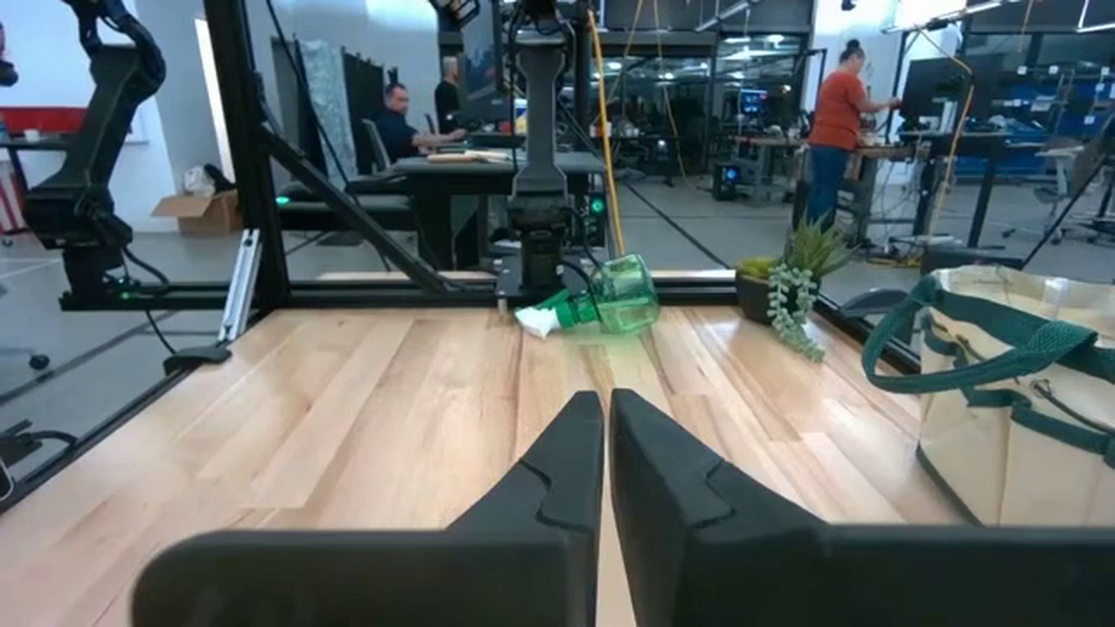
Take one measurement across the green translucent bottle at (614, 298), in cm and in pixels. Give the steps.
Actual size: about 12.0 cm
Opposite edges: (557, 318), (651, 287)
Size in the image = sqrt((651 - 557)^2 + (318 - 287)^2) = 99 px
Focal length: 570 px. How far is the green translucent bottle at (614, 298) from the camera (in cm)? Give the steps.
Distance from the camera = focal length * actual size / size in the image = 570 * 12.0 / 99 = 69.1 cm
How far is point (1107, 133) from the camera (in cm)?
454.5
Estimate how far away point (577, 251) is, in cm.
83.5
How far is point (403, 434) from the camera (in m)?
0.461
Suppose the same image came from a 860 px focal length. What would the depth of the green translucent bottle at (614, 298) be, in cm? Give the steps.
Distance from the camera = focal length * actual size / size in the image = 860 * 12.0 / 99 = 104.2 cm
